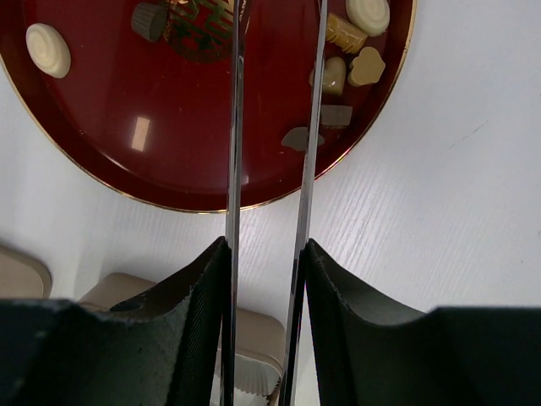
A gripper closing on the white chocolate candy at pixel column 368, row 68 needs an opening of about 1.1 inches.
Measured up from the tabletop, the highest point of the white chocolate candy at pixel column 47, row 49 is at 0.7 inches.
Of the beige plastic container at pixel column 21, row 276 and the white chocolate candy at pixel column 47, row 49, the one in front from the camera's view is the white chocolate candy.
